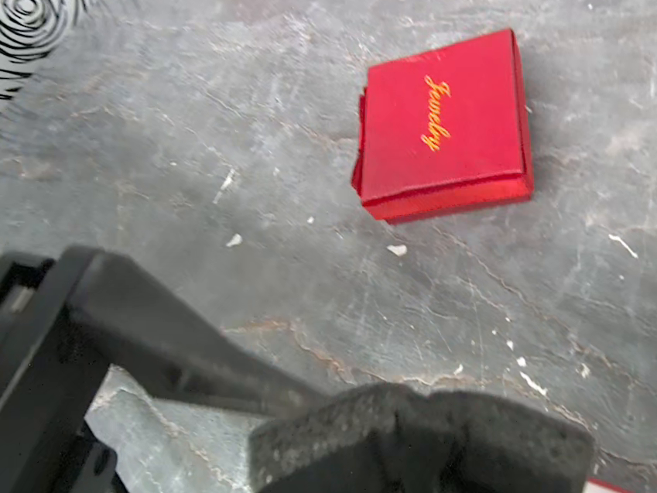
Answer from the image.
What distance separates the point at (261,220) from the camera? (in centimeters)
In this image, the depth of the point at (261,220) is roughly 34.6 cm.
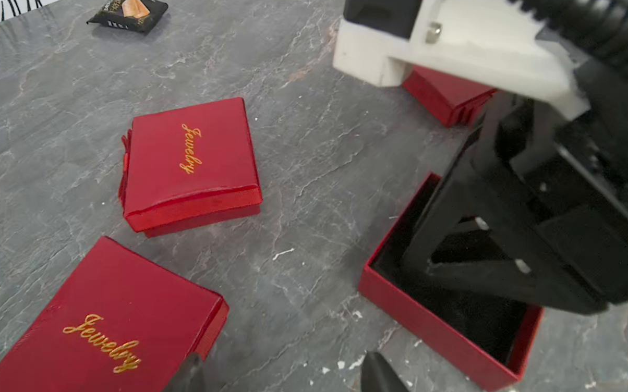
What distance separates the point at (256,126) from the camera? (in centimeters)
In this image, the depth of the point at (256,126) is roughly 29.7 cm.
